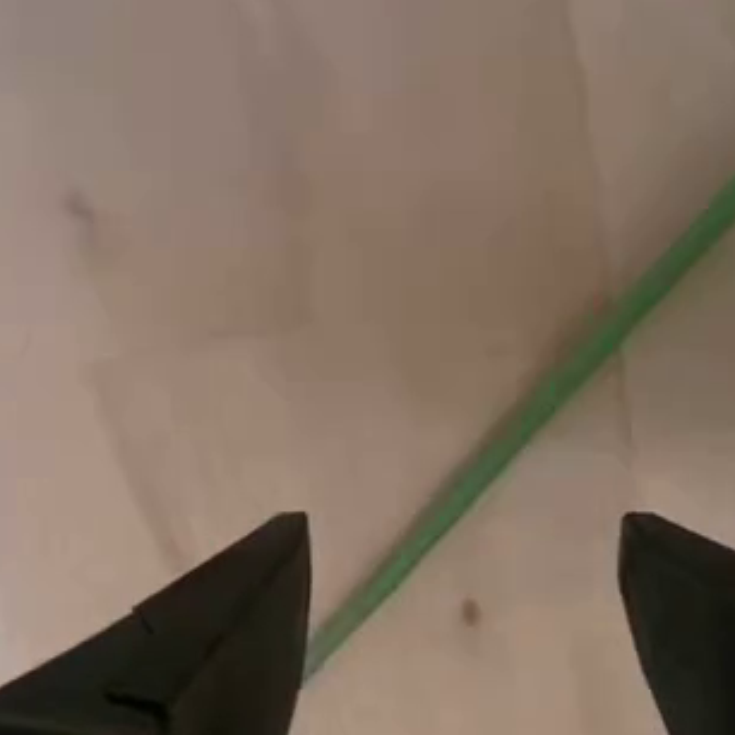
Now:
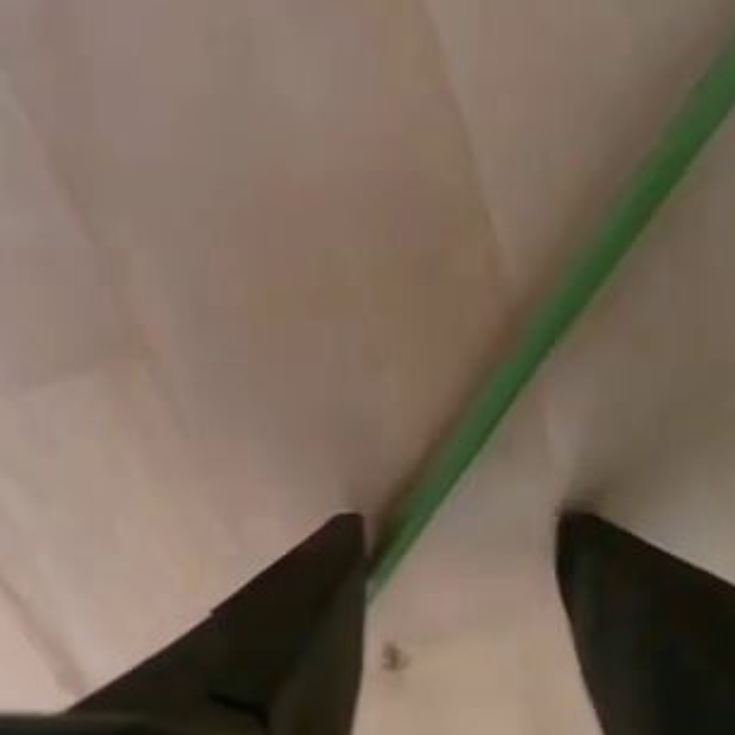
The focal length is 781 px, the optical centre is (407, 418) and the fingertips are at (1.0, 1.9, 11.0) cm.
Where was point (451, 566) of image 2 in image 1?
[521, 529]
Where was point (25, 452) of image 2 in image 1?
[192, 398]
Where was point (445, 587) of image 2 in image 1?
[514, 551]
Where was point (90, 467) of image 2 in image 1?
[241, 415]
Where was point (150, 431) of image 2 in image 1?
[294, 389]
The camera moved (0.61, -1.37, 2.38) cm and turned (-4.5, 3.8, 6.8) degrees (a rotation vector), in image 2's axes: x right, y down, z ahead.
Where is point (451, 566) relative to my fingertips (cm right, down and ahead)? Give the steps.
Same point in image 1: (521, 529)
Lens distortion: small
With the camera's turn undone = (521, 529) rotated by (4.5, -3.8, -6.8) degrees = (476, 456)
Parallax in y = 456 - 566 = -110 px
Pixels from centre = 456 - 418 = 38 px
Depth = (focal length · move down - pixels from centre · move ahead) / parallax = (781 · (-1.37) - 38 · 2.38) / (-110) = (-1069.97 - 90.44) / (-110) = -1160.41 / (-110) = 10.5 cm
Right of the camera = (x - centre x) · depth / focal length = (451 - 407) · 10.5 / 781 = 0.6 cm
Down from the camera = (y - centre y) · depth / focal length = (566 - 418) · 10.5 / 781 = 2.0 cm
From the fingertips = (right, down, depth) - fingertips = (0.6, 2.0, 10.5) - (1.0, 1.9, 11.0) = (-0.4, 0.1, -0.5) cm
Is that point where the fingertips would close? yes
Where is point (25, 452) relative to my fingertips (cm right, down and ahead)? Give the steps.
Same point in image 1: (192, 398)
Lens distortion: small
With the camera's turn undone = (192, 398) rotated by (4.5, -3.8, -6.8) degrees = (130, 365)
Parallax in x = 130 - 25 = 105 px
Pixels from centre = 130 - 407 = -277 px
Depth = (focal length · move right - pixels from centre · move ahead) / parallax = (781 · 0.61 - (-277) · 2.38) / 105 = (476.41 - (-659.26)) / 105 = 1135.67 / 105 = 10.8 cm
Right of the camera = (x - centre x) · depth / focal length = (25 - 407) · 10.8 / 781 = -5.3 cm
Down from the camera = (y - centre y) · depth / focal length = (452 - 418) · 10.8 / 781 = 0.5 cm
From the fingertips = (right, down, depth) - fingertips = (-5.3, 0.5, 10.8) - (1.0, 1.9, 11.0) = (-6.3, -1.4, -0.2) cm
Is that point where the fingertips would close? no
